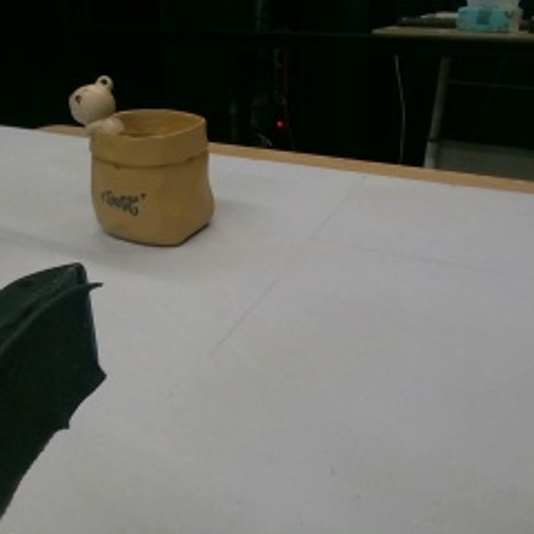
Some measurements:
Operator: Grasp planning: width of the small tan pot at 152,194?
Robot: The real-world width of the small tan pot at 152,194 is close to 3.0 in.
